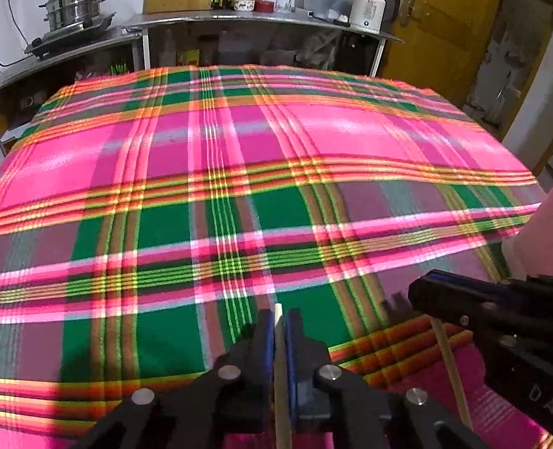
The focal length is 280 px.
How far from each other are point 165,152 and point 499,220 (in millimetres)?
329

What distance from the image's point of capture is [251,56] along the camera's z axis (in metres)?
1.22

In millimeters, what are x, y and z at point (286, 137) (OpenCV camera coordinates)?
(8, -77, 240)

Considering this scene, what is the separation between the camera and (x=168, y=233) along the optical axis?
16.4 cm

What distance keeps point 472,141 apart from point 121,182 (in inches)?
18.00

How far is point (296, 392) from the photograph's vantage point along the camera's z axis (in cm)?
7.0

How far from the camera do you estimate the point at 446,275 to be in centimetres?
12.7

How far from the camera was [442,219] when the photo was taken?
20.5cm

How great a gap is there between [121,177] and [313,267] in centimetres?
15.9

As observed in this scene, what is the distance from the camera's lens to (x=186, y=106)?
0.28 meters

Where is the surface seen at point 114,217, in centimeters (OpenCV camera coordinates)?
(-11.0, -0.7, 16.7)

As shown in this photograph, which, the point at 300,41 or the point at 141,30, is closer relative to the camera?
the point at 141,30

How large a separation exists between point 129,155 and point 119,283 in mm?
122

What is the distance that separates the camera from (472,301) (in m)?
0.10

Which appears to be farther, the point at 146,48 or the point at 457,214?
the point at 146,48

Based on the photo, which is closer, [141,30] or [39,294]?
[39,294]

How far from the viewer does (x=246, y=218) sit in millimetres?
177
